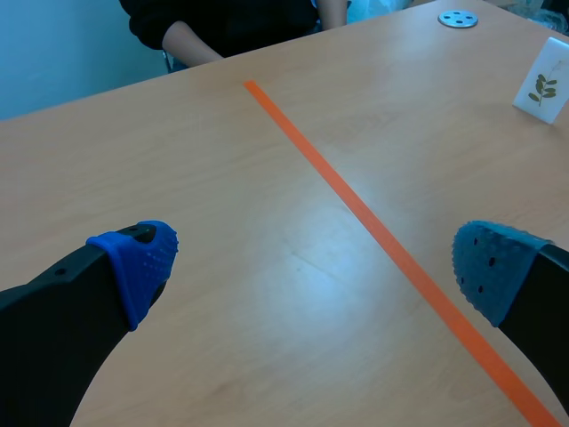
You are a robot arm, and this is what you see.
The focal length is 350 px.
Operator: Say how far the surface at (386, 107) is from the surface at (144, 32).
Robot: 62.7 cm
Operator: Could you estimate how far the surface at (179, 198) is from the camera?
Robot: 42.3 cm
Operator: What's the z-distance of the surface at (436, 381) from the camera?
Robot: 29.0 cm
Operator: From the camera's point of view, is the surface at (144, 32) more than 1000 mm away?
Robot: No
